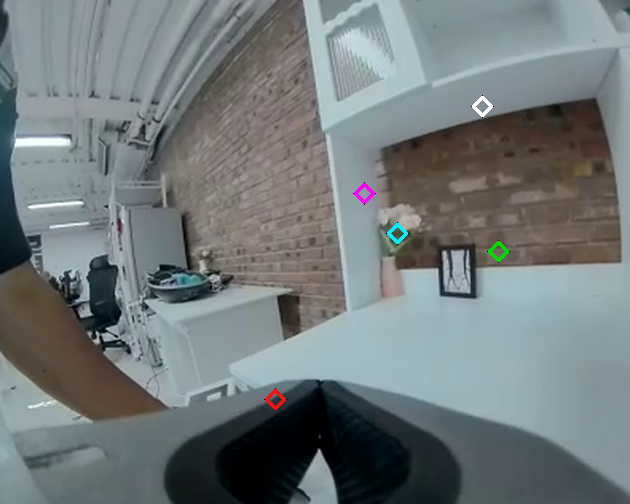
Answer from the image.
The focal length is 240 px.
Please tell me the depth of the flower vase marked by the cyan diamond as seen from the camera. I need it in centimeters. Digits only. 73.7
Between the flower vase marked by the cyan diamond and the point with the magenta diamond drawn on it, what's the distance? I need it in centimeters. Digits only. 16.8
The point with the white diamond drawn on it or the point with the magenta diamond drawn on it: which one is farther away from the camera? point with the magenta diamond drawn on it
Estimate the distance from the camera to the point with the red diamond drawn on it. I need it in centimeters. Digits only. 8.7
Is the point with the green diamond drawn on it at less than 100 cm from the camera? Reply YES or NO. YES.
